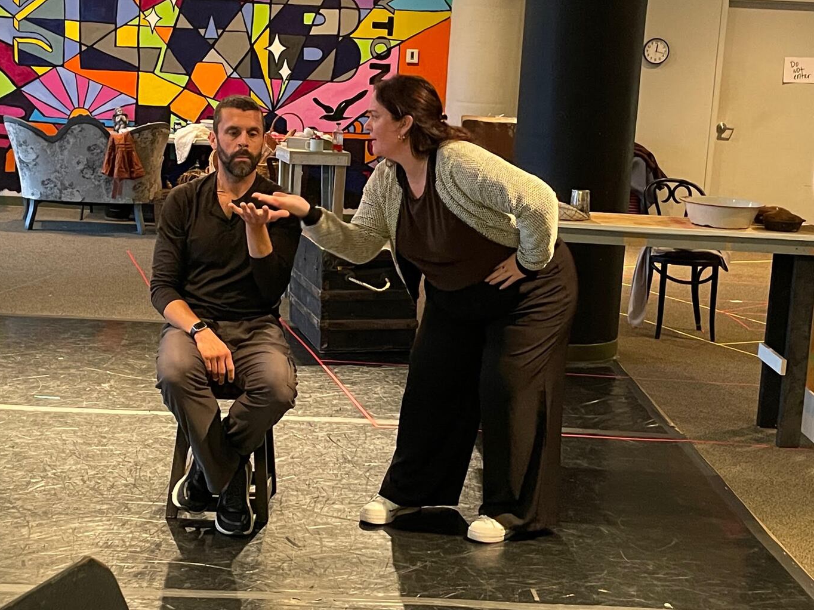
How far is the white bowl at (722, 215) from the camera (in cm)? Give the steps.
Endpoints: (682, 199), (761, 206)
Real span: about 31.1 cm
Span in pixels = sqrt((761 - 682)^2 + (206 - 199)^2) = 79 px
Focal length: about 1120 px
Depth = focal length * real span / span in pixels = 1120 * 31.1 / 79 = 440.9 cm
